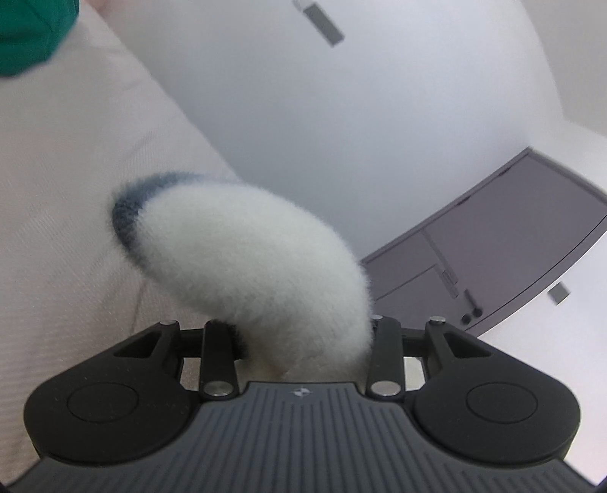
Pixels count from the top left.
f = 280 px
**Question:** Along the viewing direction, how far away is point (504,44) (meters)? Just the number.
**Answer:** 1.18

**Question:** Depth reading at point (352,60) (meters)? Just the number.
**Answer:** 1.29

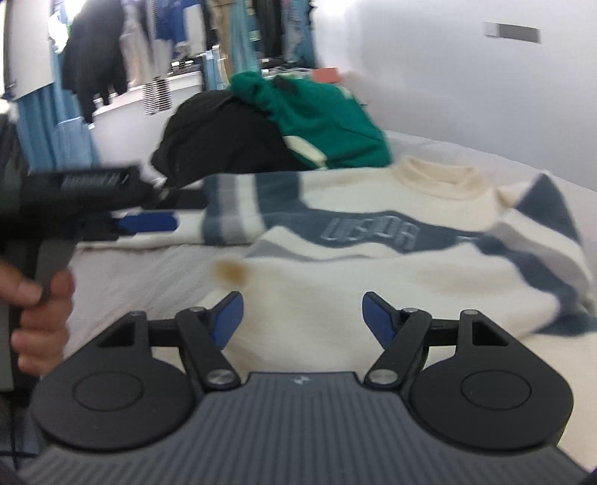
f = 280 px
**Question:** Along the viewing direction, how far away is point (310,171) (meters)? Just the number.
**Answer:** 0.52

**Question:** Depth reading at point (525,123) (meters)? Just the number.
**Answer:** 1.06

